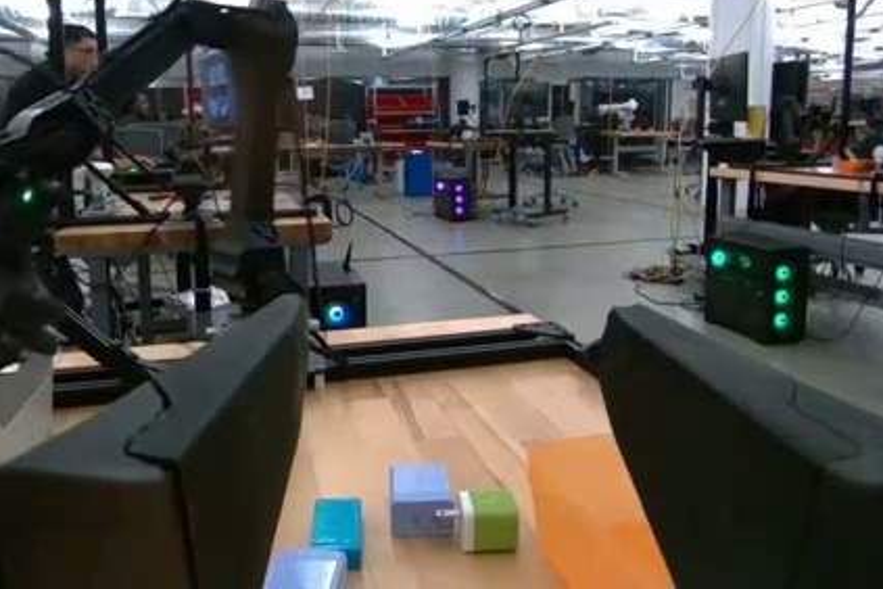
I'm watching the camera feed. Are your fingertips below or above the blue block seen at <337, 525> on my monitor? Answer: above
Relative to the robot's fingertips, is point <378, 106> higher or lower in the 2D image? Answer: higher
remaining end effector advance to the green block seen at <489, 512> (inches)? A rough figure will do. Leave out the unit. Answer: 10
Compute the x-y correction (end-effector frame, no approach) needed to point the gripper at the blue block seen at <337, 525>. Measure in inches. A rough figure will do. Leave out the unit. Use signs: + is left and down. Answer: (+2, +12)
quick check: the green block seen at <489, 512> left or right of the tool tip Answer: right
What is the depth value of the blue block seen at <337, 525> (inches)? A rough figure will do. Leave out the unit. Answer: 19
